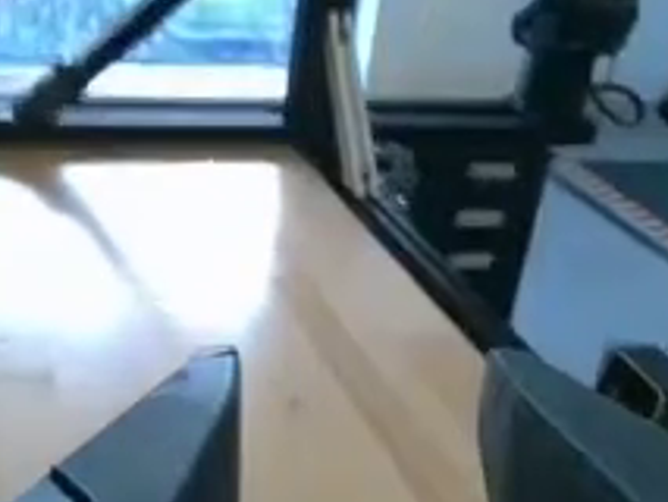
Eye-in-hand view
What's the distance to point 20,437 from the camera position? Measure in mm. Tell me briefly.
Answer: The z-distance from the camera to point 20,437 is 445 mm.
Could you estimate how far point 628,240 is from the camera? Measure in mm. Tell me briefly.
Answer: Looking through the camera, point 628,240 is about 2687 mm away.
Camera-to-point 475,192 range? Measure in mm. Use a full sentence.
Answer: Seen from the camera, point 475,192 lies at a depth of 907 mm.
Depth estimate for point 249,494, please. Measure in mm. Tell me briefly.
Answer: The camera sees point 249,494 at a depth of 436 mm.
Checking: how far is point 127,465 from my camera right now? Measure in mm. Tell me briefly.
Answer: The distance from the camera to point 127,465 is 75 mm.
Need depth of point 343,17 from the camera. Measure in mm. Tell me briefly.
Answer: The camera depth at point 343,17 is 759 mm.
Camera distance of point 453,117? Measure in mm. Tell me briefly.
Answer: Looking through the camera, point 453,117 is about 878 mm away.
